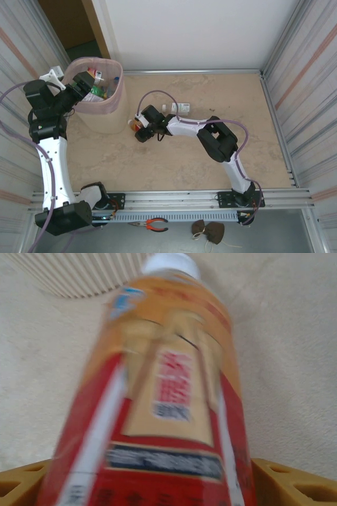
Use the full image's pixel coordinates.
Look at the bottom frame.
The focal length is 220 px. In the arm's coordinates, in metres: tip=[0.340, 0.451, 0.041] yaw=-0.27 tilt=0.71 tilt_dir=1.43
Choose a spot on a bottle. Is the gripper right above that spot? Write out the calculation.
Bottle: at (167, 395)
Spot straight below the gripper: (155, 468)
Offset right in the picture ≈ 0.007 m
Offset up in the picture ≈ 0.024 m
Picture right, in the arm's axes = (cos(yaw), sin(yaw)) = (cos(-0.27), sin(-0.27)) = (0.964, -0.267)
Picture up, in the arm's axes = (-sin(yaw), cos(yaw)) = (0.267, 0.964)
Move = offset right * picture right + offset up * picture up = 0.007 * (0.964, -0.267) + 0.024 * (0.267, 0.964) = (0.013, 0.021) m
New position = tip + move = (0.340, 0.451) + (0.013, 0.021) = (0.353, 0.472) m
Length of the move = sqrt(0.013^2 + 0.021^2) = 0.025 m
Lined up (within 0.02 m)? 0.025 >= 0.02, so no
